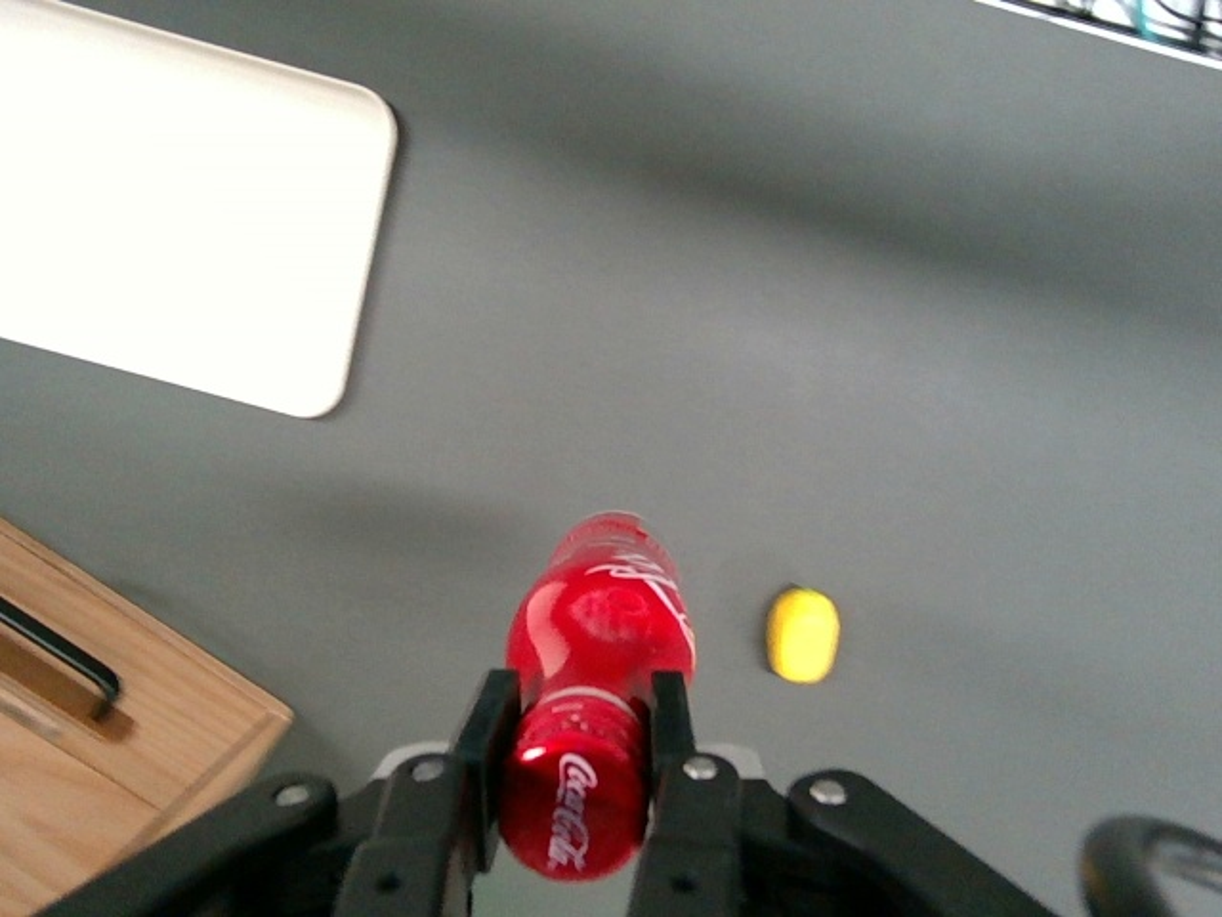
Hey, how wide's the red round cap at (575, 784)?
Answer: 0.024 meters
